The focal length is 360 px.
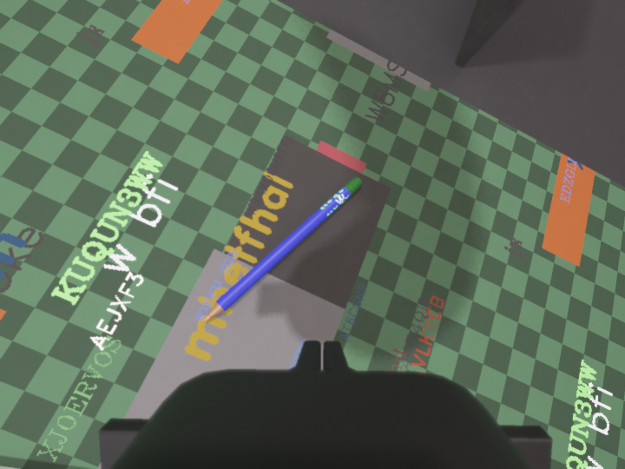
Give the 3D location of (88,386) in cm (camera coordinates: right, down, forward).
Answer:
(-10.9, 7.3, 17.5)

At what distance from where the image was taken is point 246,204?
21.5cm

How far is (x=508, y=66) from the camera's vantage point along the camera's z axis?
1403mm

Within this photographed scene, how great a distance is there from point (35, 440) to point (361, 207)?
0.671 feet

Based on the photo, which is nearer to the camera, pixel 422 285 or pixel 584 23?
pixel 422 285

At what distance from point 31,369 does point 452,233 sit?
0.806ft

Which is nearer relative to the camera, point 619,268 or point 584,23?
point 619,268

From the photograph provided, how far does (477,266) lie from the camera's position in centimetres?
23.8

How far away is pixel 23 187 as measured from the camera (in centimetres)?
19.1

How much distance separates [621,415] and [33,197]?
375 millimetres

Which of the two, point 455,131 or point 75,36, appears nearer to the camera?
point 75,36

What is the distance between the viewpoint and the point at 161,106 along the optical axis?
0.219m

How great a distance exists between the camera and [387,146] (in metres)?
0.246

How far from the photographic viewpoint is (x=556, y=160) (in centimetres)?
27.6

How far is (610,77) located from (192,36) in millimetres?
1919

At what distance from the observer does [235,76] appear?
0.234 m

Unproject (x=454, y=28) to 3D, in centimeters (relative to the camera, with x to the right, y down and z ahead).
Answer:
(54.7, -79.4, 139.2)

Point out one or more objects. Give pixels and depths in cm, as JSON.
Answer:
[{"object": "pen", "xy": [284, 248], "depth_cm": 20.5}]
